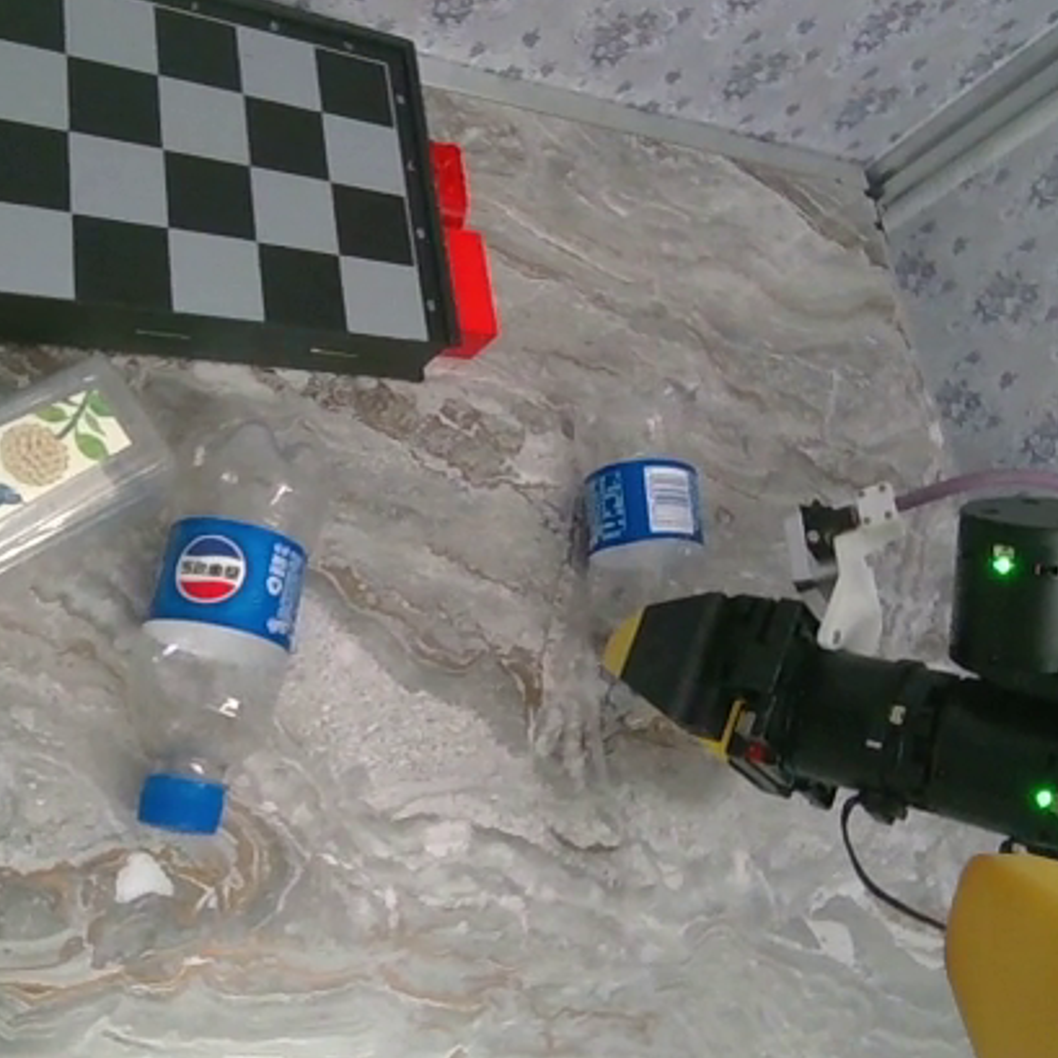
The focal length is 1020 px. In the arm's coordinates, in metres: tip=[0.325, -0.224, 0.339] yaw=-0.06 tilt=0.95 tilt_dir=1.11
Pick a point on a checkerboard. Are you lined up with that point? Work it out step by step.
Checkerboard: pixel (21, 135)
Going straight down, the gripper lands at: (4, 949)
Offset right in the image ≈ -0.047 m
Offset up in the image ≈ 0.308 m
Image right, in the arm's axes = (cos(yaw), sin(yaw)) = (cos(-0.06), sin(-0.06)) = (0.998, -0.060)
Image up, in the arm's axes = (-sin(yaw), cos(yaw)) = (0.060, 0.998)
Move = offset right × image right + offset up × image up = -0.047 × (0.998, -0.060) + 0.308 × (0.060, 0.998) = (-0.028, 0.310) m
New position = tip + move = (0.325, -0.224) + (-0.028, 0.310) = (0.297, 0.086) m
Distance to move = √((-0.028)² + 0.310²) = 0.311 m
Lined up (within 0.02 m)? 0.311 ≥ 0.02, so no
